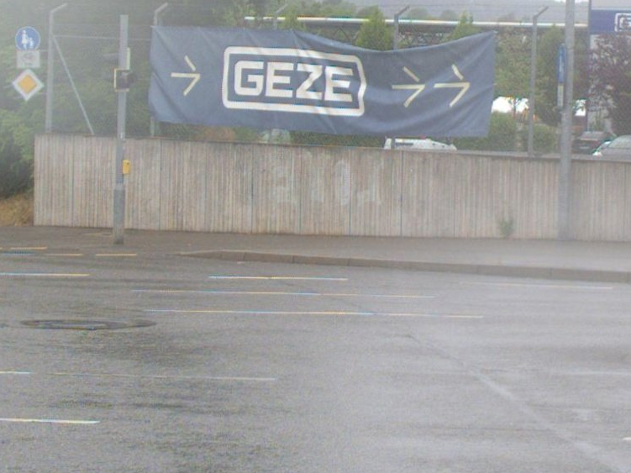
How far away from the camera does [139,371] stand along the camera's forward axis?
1876 cm

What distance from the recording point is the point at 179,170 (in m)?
45.2

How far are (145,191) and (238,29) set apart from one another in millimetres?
4075

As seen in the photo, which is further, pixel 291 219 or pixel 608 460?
pixel 291 219

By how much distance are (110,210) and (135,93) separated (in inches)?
123

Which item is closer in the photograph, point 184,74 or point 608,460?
point 608,460

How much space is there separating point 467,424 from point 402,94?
87.7ft

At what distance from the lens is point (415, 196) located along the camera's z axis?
138 ft

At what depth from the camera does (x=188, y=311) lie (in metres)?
25.9

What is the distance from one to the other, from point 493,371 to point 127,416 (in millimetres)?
3977

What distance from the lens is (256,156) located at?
43935 millimetres

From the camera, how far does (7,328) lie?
2308 centimetres

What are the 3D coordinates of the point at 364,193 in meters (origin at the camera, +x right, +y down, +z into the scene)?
(0.71, -0.63, 42.50)

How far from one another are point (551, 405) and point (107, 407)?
253cm

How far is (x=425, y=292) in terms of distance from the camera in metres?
29.0

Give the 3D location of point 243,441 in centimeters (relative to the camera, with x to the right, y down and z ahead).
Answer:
(-36, 102, 1446)

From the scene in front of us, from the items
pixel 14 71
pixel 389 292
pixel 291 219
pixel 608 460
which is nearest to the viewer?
pixel 608 460

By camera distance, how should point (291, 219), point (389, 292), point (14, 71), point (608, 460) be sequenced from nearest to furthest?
point (608, 460) < point (389, 292) < point (291, 219) < point (14, 71)

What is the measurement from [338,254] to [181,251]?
315 centimetres

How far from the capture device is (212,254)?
125 feet

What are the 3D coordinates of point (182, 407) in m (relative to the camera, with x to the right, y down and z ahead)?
(-0.75, 0.95, 16.24)

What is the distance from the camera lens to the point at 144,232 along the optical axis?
41.4 meters
